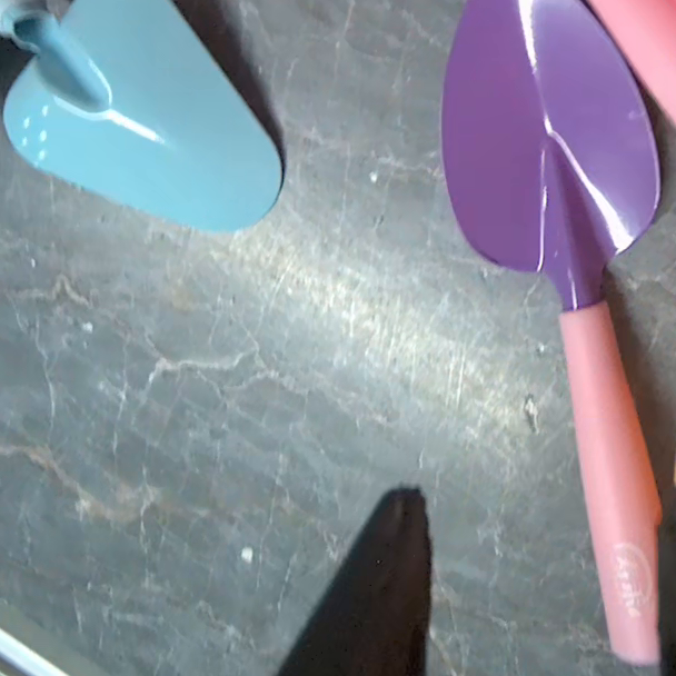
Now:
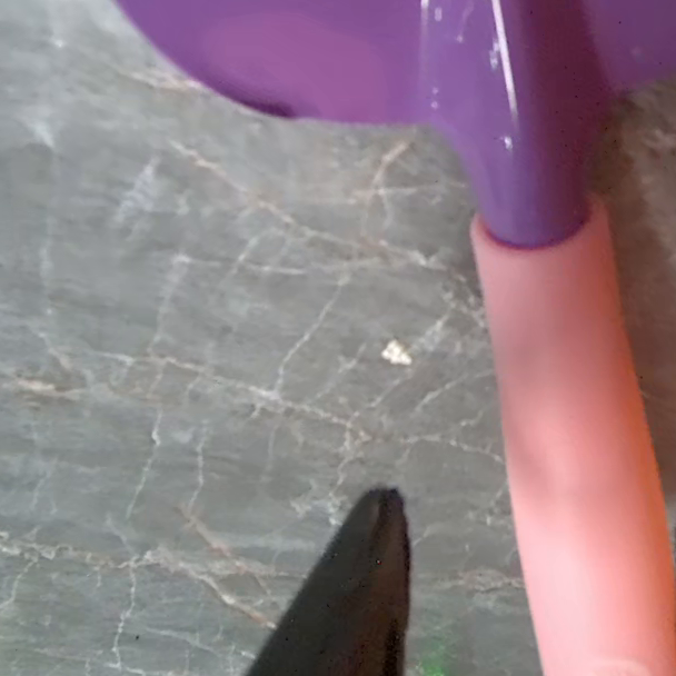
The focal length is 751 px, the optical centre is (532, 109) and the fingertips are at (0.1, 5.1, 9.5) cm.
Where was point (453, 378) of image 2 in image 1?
[557, 427]
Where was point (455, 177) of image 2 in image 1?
[553, 301]
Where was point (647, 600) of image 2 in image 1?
[640, 503]
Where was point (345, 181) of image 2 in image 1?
[513, 304]
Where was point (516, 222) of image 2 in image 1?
[570, 301]
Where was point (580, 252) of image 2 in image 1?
[595, 313]
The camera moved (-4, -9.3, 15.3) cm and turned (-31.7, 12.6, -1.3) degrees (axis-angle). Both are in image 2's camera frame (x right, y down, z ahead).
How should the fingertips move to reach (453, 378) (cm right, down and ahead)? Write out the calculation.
Match in image 1: (557, 427)
Lens distortion: small
With the camera's turn undone = (557, 427) rotated by (31.7, -12.6, 1.3) degrees = (388, -8)
Disparity in y = -8 − 378 = -386 px
Pixels from centre = -8 − 109 = -117 px
Depth = (focal length × move down − pixels from centre × move ahead) / disparity = (751 × (-9.3) − (-117) × 15.3) / (-386) = (-6984.3 − (-1790.1)) / (-386) = -5194.2 / (-386) = 13.5 cm
Right of the camera ≈ -1.4 cm
Down from the camera ≈ 4.5 cm
From the fingertips = (right, down, depth) − fingertips = (-1.4, 4.5, 13.5) − (0.1, 5.1, 9.5) = (-1.5, -0.6, 4.0) cm
Between the fingers? no
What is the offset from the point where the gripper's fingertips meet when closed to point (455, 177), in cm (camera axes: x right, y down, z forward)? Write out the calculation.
Match in image 1: (553, 301)
Lens distortion: small, but non-square pixels can throw off triangulation
Depth ≈ 10.1 cm
Right of the camera = (x − centre x) × depth / focal length = (455 − 532) × 10.1 / 751 = -1.0 cm
Down from the camera = (y − centre y) × depth / focal length = (177 − 109) × 10.1 / 751 = 0.9 cm
From the fingertips = (right, down, depth) − fingertips = (-1.0, 0.9, 10.1) − (0.1, 5.1, 9.5) = (-1.1, -4.2, 0.6) cm
Between the fingers? no
